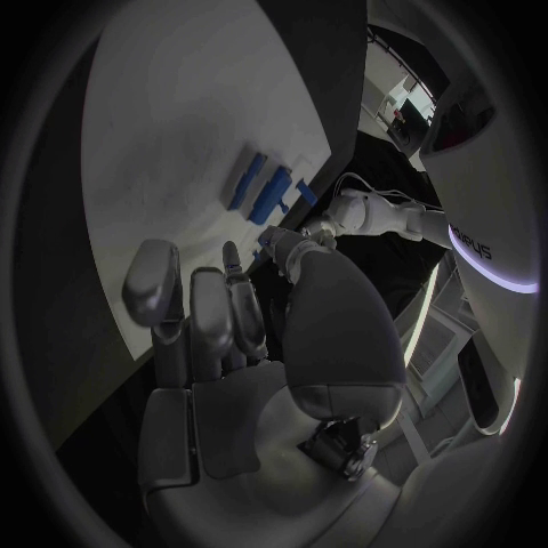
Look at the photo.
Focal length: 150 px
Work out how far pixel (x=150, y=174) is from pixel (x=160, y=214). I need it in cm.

about 3.0cm

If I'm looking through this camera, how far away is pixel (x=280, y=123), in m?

about 0.117m

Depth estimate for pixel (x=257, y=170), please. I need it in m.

about 0.125m

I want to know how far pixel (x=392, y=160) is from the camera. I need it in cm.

about 97.5cm

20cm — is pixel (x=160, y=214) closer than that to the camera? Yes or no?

yes

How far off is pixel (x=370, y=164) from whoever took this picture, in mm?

about 1024mm

